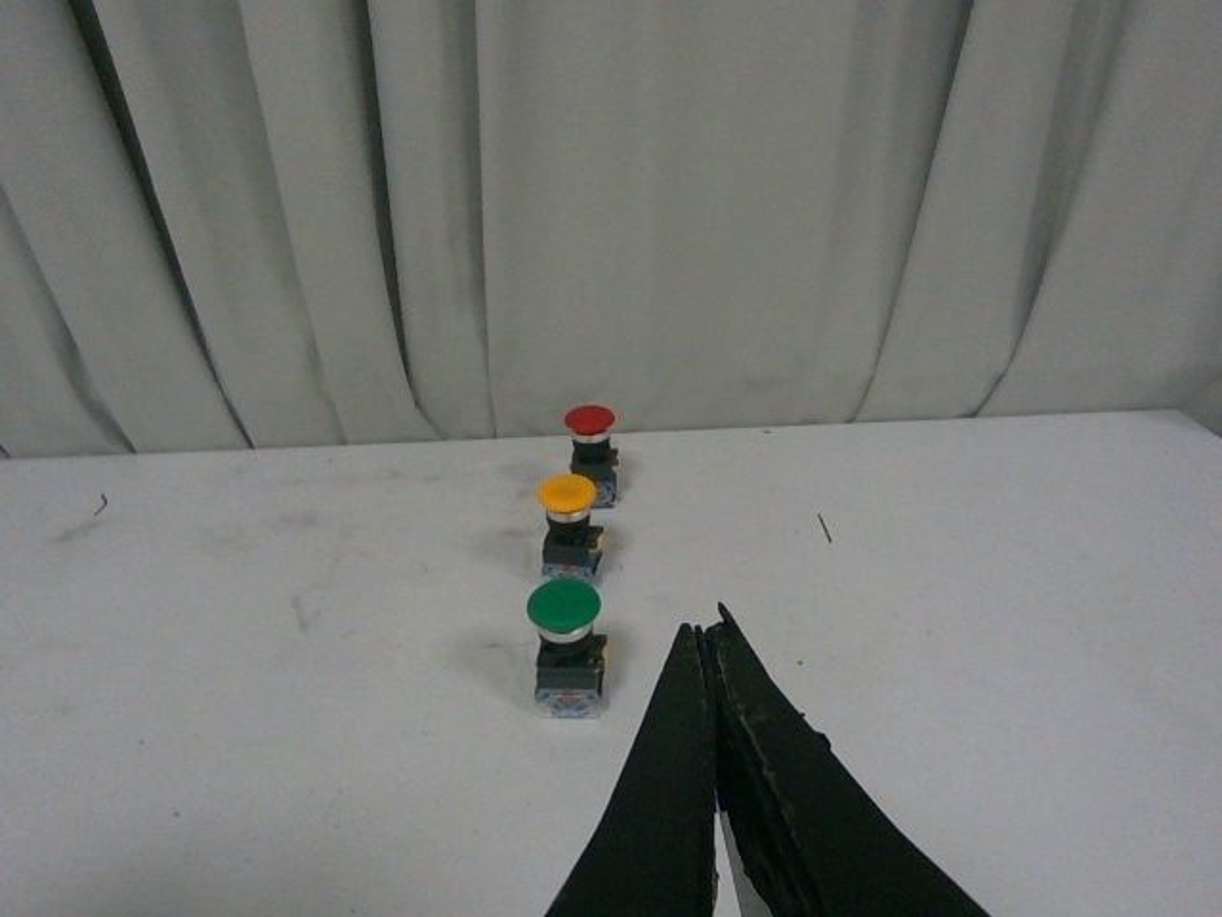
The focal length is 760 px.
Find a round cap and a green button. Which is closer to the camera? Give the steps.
Round cap: pixel (592, 419), depth: about 57.4 cm
Green button: pixel (562, 606), depth: about 39.3 cm
Depths: 39.3 < 57.4
Closer to the camera: green button
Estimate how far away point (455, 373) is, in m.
0.66
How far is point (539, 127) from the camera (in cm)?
53.9
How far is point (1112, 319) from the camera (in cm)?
64.4
